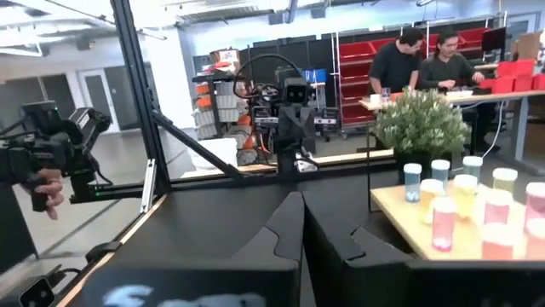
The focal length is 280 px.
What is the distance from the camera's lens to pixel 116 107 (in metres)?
4.797

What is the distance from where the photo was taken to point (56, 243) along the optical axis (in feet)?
7.571

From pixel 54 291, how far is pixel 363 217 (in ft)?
1.713

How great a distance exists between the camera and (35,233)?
2.446 m

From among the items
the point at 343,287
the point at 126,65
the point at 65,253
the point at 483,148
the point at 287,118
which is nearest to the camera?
the point at 343,287

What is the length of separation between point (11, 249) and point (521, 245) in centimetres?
274.9

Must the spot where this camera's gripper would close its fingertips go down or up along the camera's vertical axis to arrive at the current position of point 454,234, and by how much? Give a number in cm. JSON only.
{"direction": "down", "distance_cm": 8.9}

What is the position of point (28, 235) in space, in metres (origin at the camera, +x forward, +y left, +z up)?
(2.092, 1.885, -0.625)

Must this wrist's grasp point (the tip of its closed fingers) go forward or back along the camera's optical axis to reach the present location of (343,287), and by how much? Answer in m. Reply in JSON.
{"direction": "back", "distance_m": 0.049}

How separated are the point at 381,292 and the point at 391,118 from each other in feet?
1.998

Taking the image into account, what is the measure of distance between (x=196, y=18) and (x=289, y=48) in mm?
1737

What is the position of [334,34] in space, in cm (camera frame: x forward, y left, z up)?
(423.9, -93.6, 185.3)

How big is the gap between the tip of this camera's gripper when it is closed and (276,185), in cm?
63.5

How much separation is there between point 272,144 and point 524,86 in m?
2.799

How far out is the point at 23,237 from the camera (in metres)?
2.035

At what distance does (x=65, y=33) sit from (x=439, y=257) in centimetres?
567.5

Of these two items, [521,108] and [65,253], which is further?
[521,108]

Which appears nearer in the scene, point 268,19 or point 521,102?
point 521,102

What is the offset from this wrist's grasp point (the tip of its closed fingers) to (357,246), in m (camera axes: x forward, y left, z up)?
(-0.047, -0.008, -0.003)

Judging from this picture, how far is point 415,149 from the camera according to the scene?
0.601m

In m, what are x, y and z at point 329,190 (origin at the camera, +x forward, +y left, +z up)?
(0.669, -0.134, -0.088)

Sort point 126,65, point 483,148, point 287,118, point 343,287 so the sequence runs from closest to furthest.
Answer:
point 343,287 → point 287,118 → point 126,65 → point 483,148

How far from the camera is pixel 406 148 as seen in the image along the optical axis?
1.905 ft

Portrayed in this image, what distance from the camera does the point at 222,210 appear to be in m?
0.636

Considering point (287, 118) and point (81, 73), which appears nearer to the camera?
point (287, 118)

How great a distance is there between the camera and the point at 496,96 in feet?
7.736

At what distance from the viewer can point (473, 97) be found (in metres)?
2.382
